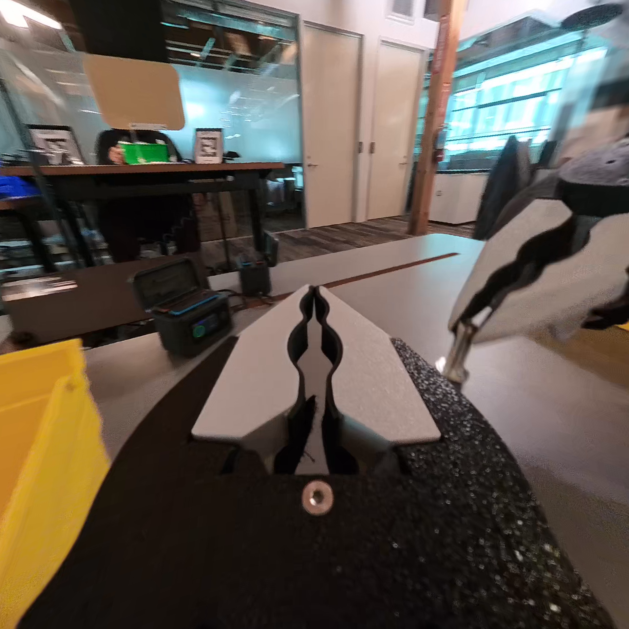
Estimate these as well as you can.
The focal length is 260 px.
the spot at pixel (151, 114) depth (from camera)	1181 millimeters
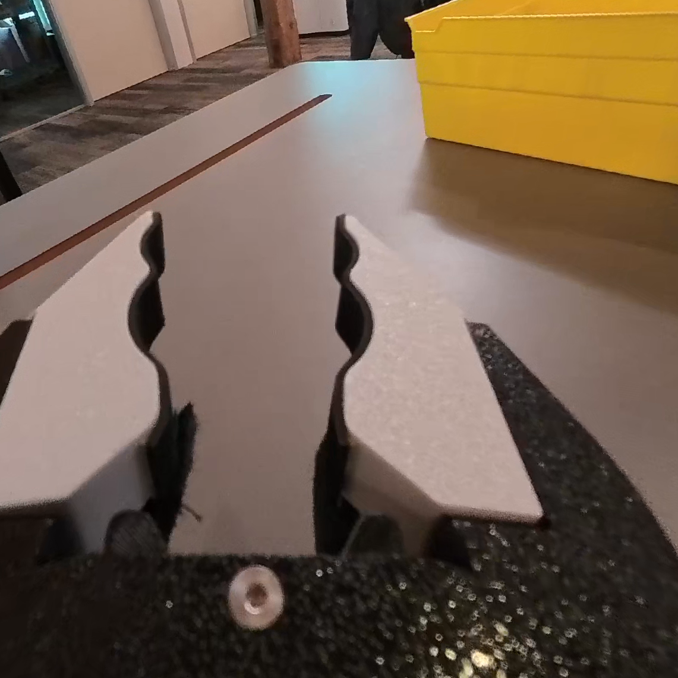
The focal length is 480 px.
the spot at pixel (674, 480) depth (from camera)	198 millimeters
